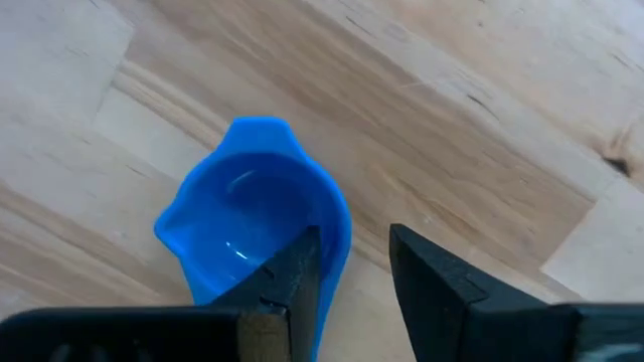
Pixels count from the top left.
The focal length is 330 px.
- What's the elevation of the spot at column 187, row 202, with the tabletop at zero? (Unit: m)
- 0.020 m.
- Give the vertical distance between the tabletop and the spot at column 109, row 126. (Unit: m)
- 0.000 m.
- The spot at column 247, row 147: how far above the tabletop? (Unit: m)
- 0.022 m.
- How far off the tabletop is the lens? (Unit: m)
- 0.117 m.
